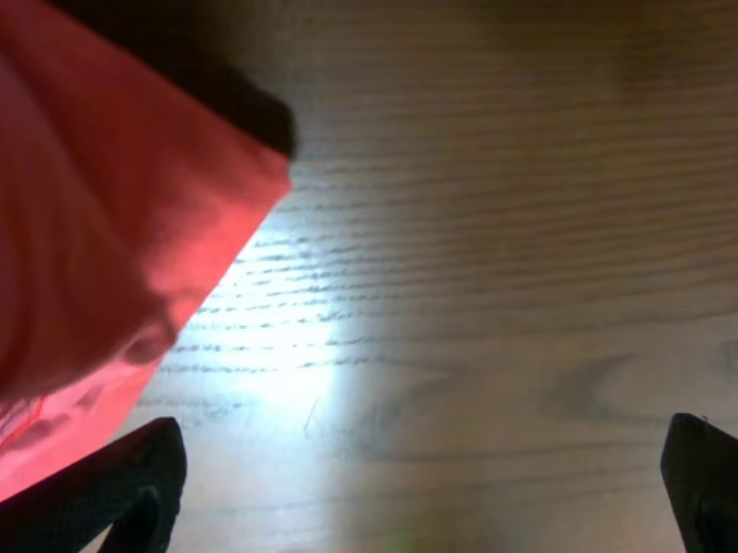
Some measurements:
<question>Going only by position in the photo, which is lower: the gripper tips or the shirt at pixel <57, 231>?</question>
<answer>The gripper tips.</answer>
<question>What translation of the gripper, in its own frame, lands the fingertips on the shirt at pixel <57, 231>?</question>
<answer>Left: 0.100 m; up: 0.025 m; forward: 0.056 m.</answer>
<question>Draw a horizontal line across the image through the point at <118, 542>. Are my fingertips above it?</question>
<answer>Yes.</answer>
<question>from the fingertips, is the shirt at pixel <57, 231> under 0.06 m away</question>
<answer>No.</answer>
